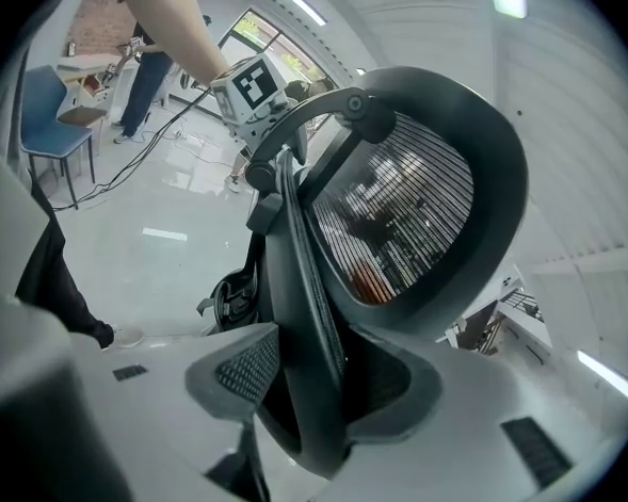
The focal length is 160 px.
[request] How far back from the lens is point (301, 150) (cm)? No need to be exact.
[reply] 27
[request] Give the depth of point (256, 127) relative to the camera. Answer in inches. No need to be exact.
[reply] 8
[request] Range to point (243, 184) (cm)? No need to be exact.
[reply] 189
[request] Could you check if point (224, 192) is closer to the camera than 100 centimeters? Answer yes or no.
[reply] No.
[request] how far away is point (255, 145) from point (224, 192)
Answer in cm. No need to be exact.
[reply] 173
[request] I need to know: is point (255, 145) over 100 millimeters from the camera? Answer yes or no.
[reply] Yes.
